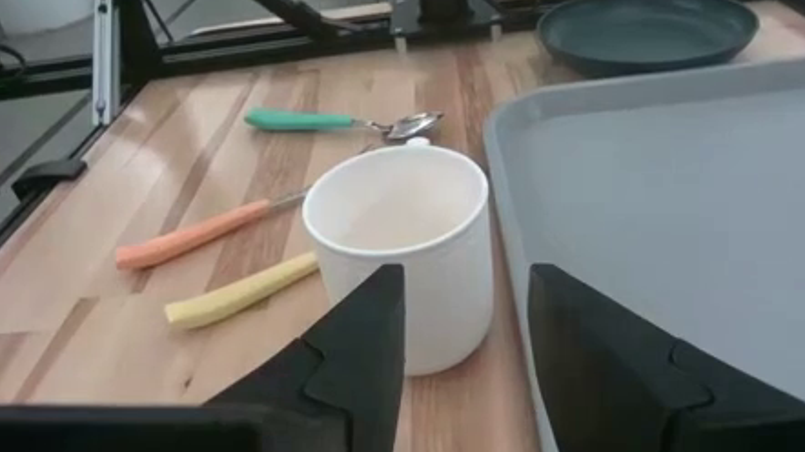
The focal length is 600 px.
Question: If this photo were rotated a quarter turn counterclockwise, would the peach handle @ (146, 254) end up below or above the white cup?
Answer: below

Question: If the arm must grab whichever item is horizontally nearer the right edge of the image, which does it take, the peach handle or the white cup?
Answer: the white cup

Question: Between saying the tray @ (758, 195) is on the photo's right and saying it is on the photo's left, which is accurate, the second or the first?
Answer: the first

